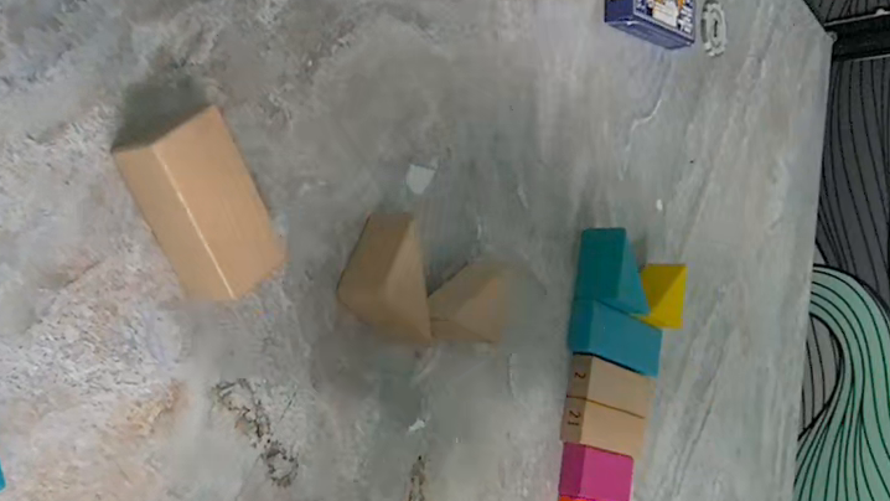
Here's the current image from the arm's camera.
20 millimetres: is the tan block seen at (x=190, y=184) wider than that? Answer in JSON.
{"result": true}

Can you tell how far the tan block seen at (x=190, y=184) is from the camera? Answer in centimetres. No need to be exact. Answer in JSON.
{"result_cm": 28}

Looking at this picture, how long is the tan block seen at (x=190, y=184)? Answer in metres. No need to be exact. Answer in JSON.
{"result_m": 0.06}

